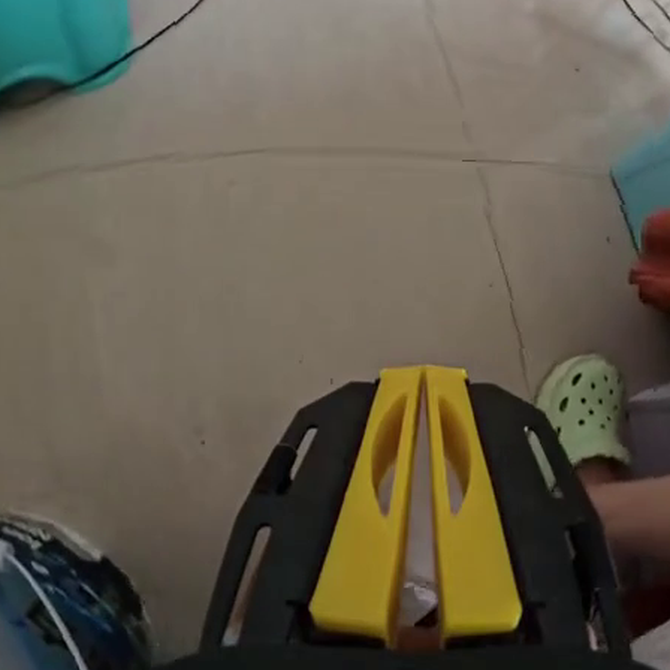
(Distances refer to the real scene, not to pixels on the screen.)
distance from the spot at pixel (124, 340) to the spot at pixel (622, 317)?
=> The direct distance between the spot at pixel (124, 340) and the spot at pixel (622, 317) works out to 37.2 inches.
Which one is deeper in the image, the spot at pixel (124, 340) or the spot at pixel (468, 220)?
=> Measured from the camera, the farther of the spot at pixel (468, 220) and the spot at pixel (124, 340) is the spot at pixel (468, 220).
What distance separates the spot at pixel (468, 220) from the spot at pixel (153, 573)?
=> The estimated distance from the spot at pixel (153, 573) to the spot at pixel (468, 220) is 29.5 inches.
